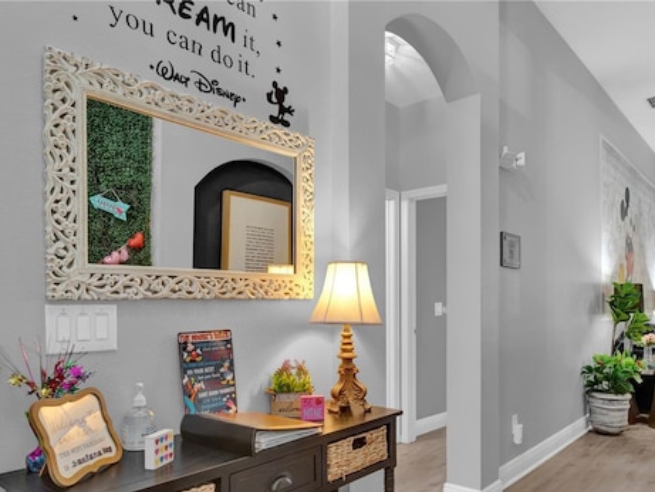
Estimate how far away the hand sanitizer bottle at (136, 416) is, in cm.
139.7
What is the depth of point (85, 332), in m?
1.38
